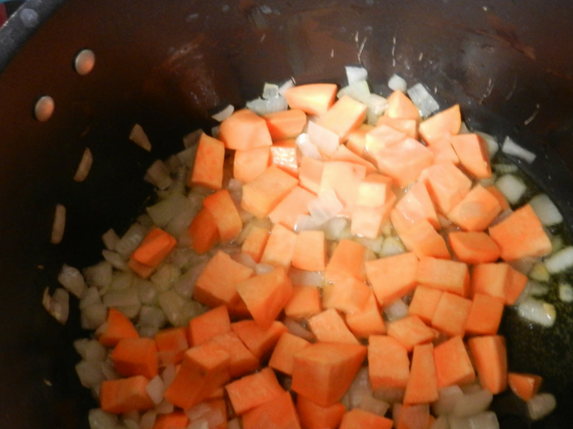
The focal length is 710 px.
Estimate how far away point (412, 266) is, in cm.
21.2
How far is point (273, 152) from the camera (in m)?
0.23
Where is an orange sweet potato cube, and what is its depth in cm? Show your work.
Location: (326, 371)
Opposite edges: (293, 390), (365, 348)
Span in pixels = √((365 - 293)² + (390 - 348)²) = 83 px
True span ≈ 2.3 cm
Distance from the camera = focal length · true span / span in pixels = 710 · 2.3 / 83 = 19.7 cm
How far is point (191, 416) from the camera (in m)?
0.20
